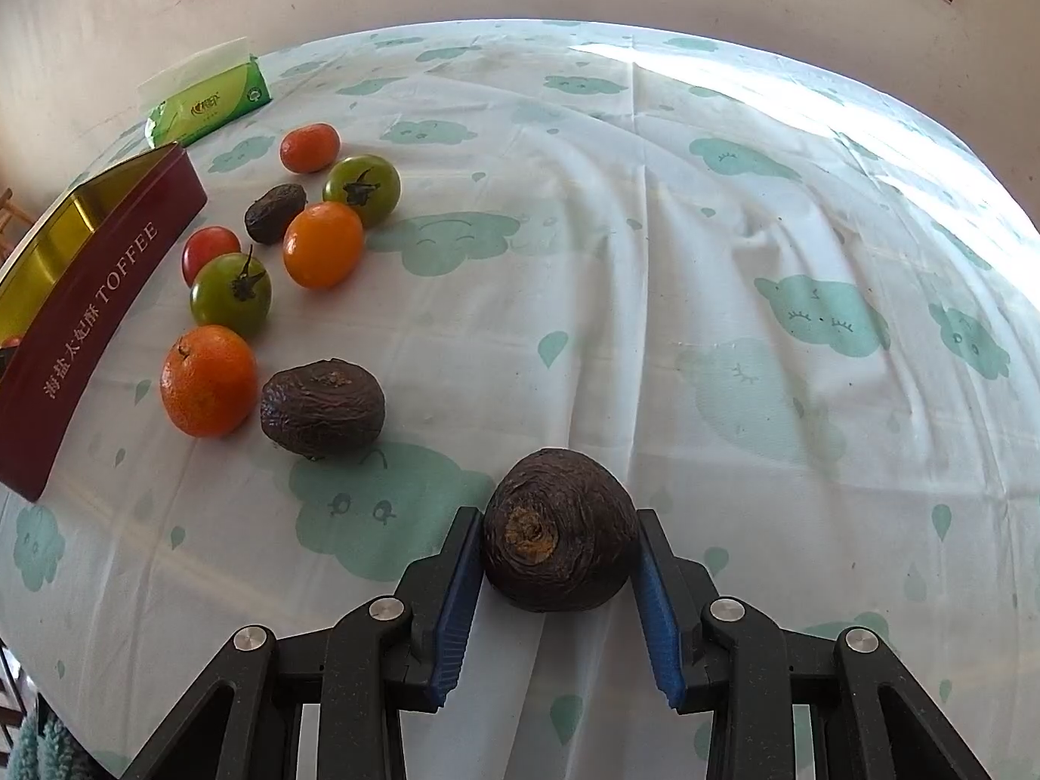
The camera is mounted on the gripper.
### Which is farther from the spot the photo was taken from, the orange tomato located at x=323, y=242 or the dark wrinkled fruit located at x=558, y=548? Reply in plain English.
Farther: the orange tomato

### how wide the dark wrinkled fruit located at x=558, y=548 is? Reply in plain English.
I'd put it at 37 mm.

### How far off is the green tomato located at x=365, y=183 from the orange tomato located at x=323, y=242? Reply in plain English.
roughly 38 mm

